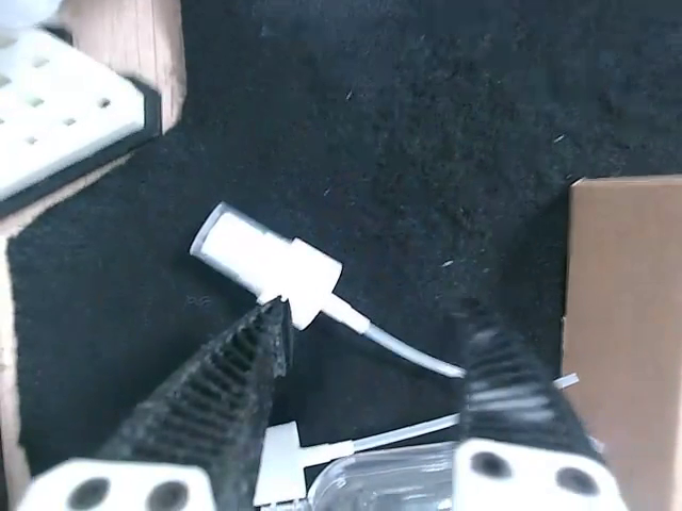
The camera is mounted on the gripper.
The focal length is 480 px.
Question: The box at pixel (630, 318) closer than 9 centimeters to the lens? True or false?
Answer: false

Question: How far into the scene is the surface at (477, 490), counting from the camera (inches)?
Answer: 2.9 inches

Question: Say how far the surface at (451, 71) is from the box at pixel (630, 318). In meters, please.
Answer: 0.094 meters

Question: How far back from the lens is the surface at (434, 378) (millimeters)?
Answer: 169 millimeters

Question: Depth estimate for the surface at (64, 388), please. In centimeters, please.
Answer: 14.6 centimeters

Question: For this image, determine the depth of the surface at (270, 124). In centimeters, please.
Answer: 14.8 centimeters

